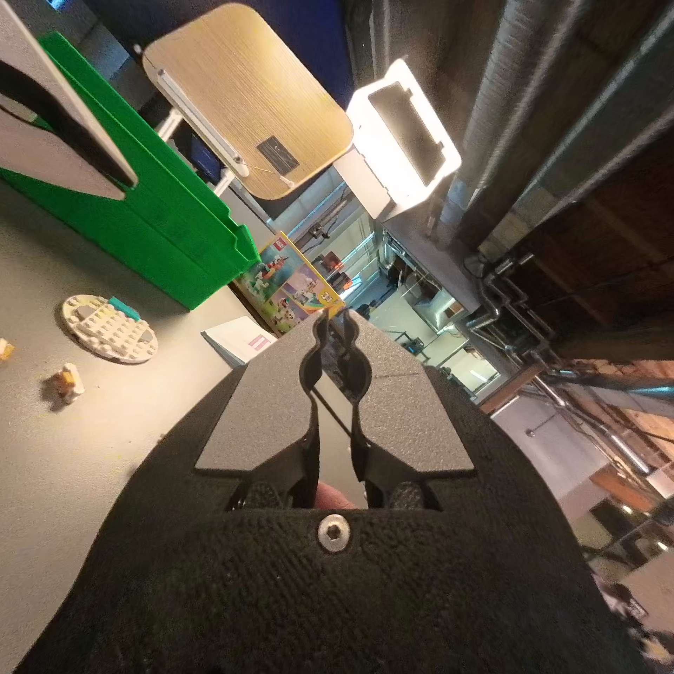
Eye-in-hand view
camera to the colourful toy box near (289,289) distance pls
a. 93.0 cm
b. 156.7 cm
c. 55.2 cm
c. 55.2 cm
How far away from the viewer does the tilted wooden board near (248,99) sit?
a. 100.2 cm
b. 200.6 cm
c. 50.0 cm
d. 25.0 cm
c. 50.0 cm
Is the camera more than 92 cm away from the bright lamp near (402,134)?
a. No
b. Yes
a. No
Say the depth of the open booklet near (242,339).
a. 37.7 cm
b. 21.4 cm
a. 37.7 cm
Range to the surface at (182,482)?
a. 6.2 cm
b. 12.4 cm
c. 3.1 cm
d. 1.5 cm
a. 6.2 cm
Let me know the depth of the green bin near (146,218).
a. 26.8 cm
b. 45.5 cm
a. 26.8 cm
